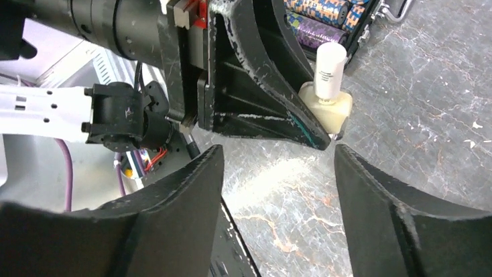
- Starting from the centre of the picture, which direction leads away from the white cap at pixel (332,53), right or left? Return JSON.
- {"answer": "left"}
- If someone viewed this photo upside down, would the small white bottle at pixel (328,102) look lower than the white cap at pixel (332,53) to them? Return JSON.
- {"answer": "no"}
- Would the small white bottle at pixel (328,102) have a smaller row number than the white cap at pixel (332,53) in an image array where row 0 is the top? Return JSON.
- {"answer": "no"}
